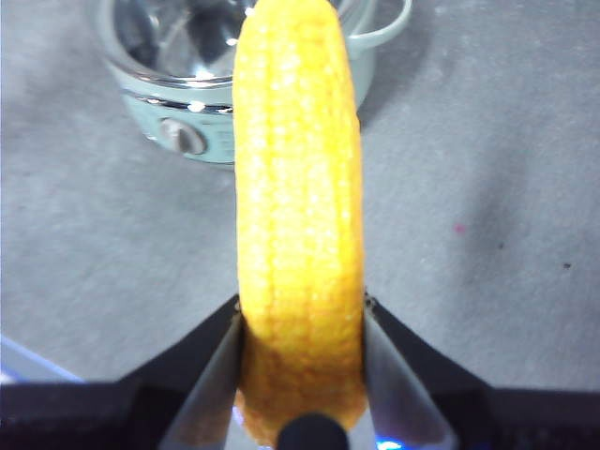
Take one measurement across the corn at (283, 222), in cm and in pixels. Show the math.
Real size ~ 3.2 cm
Endpoints: (236, 222), (362, 222)
Size in the image = 362 - 236 = 126 px
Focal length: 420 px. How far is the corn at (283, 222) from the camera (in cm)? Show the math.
Depth = focal length * real size / size in the image = 420 * 3.2 / 126 = 10.7 cm
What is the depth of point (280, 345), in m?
0.108
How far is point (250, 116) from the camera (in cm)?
10.7
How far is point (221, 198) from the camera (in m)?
0.423
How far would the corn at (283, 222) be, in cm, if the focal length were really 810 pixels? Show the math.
Depth = focal length * real size / size in the image = 810 * 3.2 / 126 = 20.6 cm
